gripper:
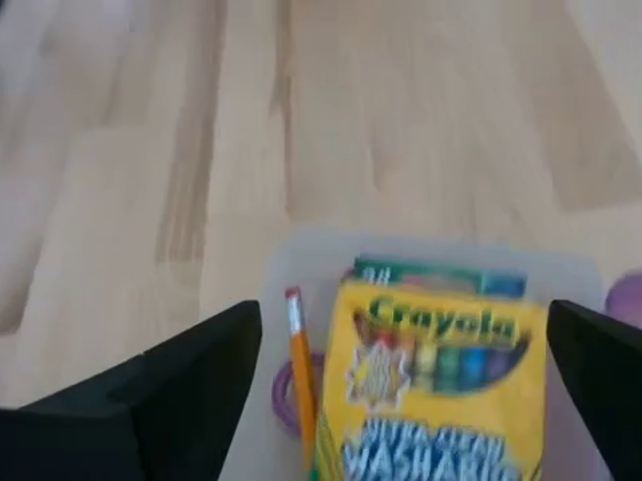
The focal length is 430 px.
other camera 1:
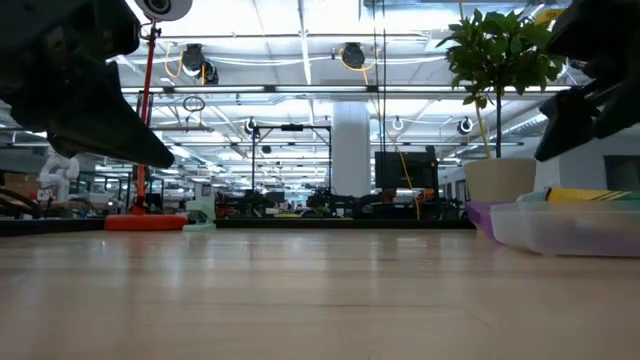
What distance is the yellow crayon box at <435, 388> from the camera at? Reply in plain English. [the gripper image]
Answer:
The depth is 13.9 centimetres.
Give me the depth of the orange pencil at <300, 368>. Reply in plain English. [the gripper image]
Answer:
Somewhere near 17.1 centimetres.
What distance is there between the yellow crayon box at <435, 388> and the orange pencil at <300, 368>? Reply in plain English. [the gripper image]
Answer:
5.6 centimetres
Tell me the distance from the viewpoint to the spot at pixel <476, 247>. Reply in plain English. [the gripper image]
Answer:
Roughly 21.0 centimetres from the viewpoint.
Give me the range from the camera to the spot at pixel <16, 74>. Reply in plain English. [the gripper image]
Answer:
Estimated at 32.8 centimetres.
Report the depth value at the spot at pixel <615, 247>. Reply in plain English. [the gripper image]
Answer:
I'd say 19.7 centimetres.
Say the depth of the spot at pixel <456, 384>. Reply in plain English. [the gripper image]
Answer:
Roughly 13.8 centimetres from the viewpoint.
